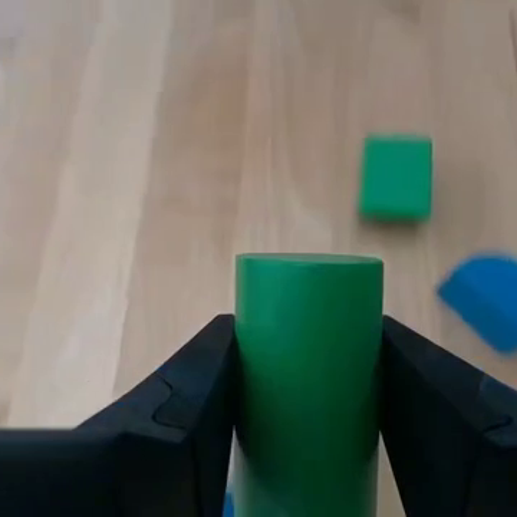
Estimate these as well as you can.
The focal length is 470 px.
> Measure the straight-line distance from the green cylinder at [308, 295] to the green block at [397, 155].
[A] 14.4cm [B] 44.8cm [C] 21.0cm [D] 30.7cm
[A] 14.4cm
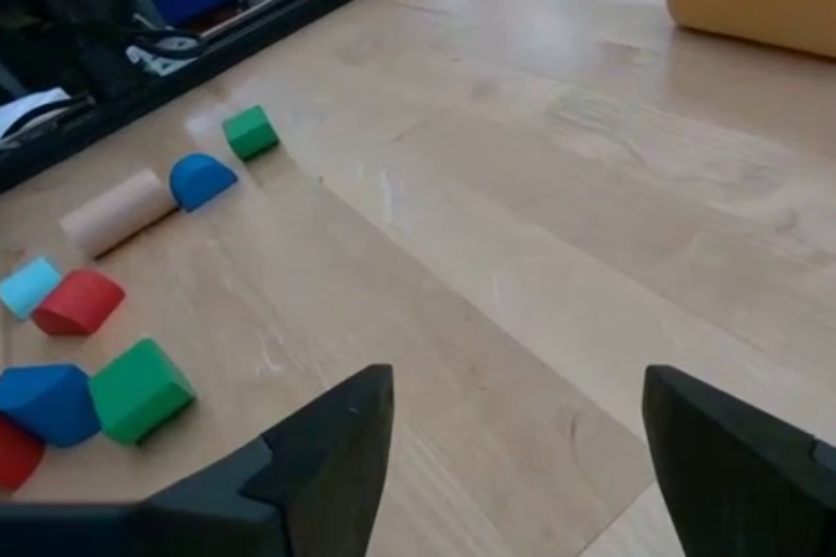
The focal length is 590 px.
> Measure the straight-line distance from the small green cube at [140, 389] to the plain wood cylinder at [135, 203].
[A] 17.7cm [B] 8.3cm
[A] 17.7cm
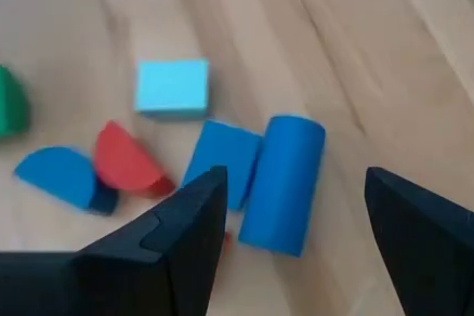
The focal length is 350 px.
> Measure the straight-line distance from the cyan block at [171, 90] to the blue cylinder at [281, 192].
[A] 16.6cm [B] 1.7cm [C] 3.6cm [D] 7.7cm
[D] 7.7cm
